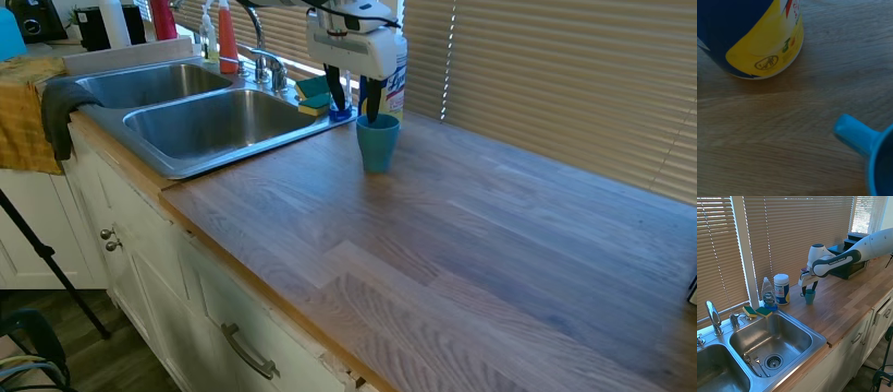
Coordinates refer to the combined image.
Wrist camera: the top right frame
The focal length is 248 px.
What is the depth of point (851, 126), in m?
0.170
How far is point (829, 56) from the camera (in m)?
0.281
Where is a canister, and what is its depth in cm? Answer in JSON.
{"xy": [746, 37], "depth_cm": 19.0}
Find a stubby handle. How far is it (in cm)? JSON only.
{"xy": [854, 133], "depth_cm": 16.7}
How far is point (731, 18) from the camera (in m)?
0.166
